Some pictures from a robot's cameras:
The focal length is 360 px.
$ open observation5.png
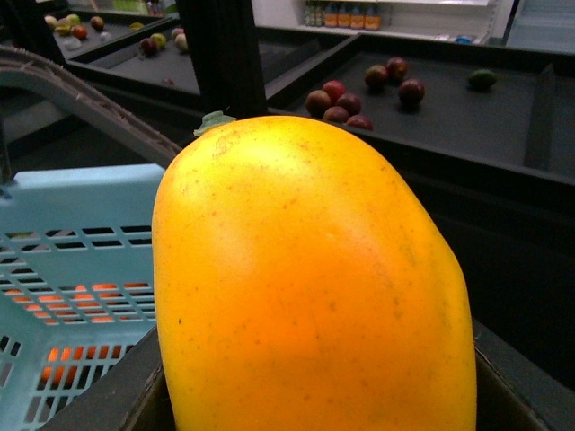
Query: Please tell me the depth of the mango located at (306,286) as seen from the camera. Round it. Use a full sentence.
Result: The estimated depth of the mango located at (306,286) from the camera is 6 cm.
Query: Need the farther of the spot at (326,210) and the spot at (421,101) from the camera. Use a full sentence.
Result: From the camera's viewpoint, the farther of the spot at (326,210) and the spot at (421,101) is the spot at (421,101).
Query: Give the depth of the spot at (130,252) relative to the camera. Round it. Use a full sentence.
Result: From where the picture was taken, the spot at (130,252) is about 28 cm away.
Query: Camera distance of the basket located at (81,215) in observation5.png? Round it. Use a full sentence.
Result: From the lens, the basket located at (81,215) in observation5.png is about 25 cm away.
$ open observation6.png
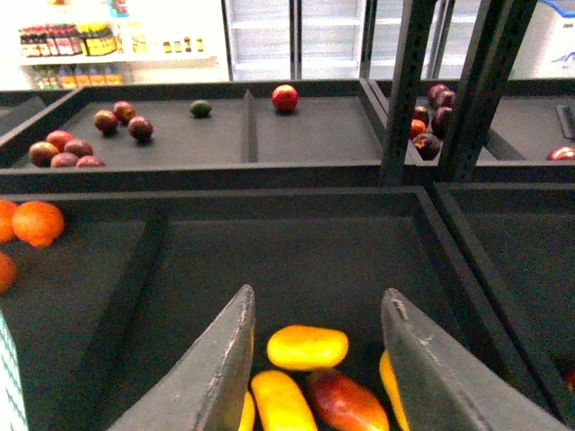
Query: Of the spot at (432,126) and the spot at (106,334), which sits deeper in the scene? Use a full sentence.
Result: Measured from the camera, the farther of the spot at (432,126) and the spot at (106,334) is the spot at (432,126).
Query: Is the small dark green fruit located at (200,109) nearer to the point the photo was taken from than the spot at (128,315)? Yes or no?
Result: No.
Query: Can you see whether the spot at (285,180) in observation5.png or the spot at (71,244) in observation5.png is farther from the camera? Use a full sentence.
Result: As for the spot at (285,180) in observation5.png and the spot at (71,244) in observation5.png, the farther away is the spot at (71,244) in observation5.png.
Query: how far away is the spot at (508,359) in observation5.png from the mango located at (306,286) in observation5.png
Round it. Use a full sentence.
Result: Going straight from the mango located at (306,286) in observation5.png to the spot at (508,359) in observation5.png covers 5 cm.
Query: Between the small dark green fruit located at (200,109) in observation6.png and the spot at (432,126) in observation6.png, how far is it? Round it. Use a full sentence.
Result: The distance from the spot at (432,126) in observation6.png to the small dark green fruit located at (200,109) in observation6.png is 86 cm.
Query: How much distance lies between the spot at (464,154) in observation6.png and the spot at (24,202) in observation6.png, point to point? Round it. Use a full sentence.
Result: The spot at (464,154) in observation6.png and the spot at (24,202) in observation6.png sit about 104 cm from each other.
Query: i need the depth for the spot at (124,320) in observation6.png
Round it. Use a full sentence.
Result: The spot at (124,320) in observation6.png is at a depth of 62 cm.
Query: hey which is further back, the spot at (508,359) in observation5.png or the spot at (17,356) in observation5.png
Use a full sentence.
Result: Looking at the spot at (508,359) in observation5.png and the spot at (17,356) in observation5.png, the one further back is the spot at (17,356) in observation5.png.
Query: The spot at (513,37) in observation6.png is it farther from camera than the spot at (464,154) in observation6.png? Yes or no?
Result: No.
